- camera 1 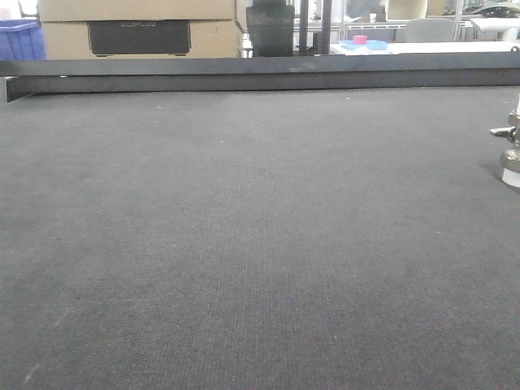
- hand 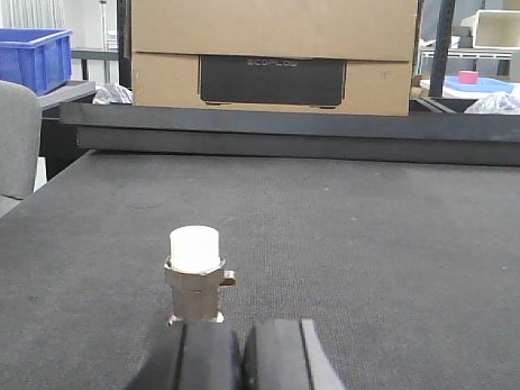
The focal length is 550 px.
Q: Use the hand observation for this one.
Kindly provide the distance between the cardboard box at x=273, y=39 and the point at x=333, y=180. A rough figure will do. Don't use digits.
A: Two hundred forty-two millimetres
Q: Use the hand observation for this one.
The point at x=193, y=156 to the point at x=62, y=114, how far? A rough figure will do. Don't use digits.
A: Two hundred twenty-seven millimetres
